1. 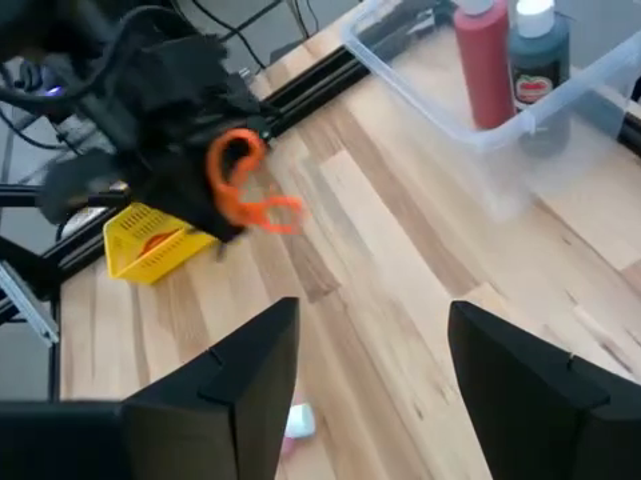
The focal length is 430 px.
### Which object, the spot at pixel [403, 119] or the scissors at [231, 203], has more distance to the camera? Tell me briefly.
It would be the spot at pixel [403, 119].

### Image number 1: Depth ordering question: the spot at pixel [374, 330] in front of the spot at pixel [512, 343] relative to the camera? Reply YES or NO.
NO

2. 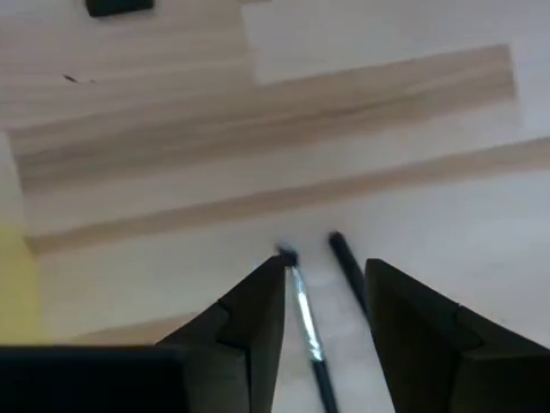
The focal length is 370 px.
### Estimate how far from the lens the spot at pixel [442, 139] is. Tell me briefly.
161 millimetres or so.

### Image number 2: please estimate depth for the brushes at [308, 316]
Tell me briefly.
I'd estimate 160 millimetres.

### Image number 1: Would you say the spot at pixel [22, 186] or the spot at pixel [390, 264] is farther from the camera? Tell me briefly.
The spot at pixel [22, 186] is further.

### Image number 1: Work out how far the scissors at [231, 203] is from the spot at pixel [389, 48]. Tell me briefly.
approx 305 millimetres

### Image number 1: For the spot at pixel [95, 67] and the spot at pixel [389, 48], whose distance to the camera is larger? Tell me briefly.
Farther: the spot at pixel [389, 48]

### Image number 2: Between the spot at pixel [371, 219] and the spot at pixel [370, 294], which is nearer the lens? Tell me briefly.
the spot at pixel [370, 294]

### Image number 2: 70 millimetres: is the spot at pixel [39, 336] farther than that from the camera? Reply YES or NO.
YES

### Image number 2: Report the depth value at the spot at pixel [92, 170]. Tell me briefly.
About 157 millimetres from the camera.

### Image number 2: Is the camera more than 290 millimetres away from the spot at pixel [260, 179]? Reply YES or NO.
NO

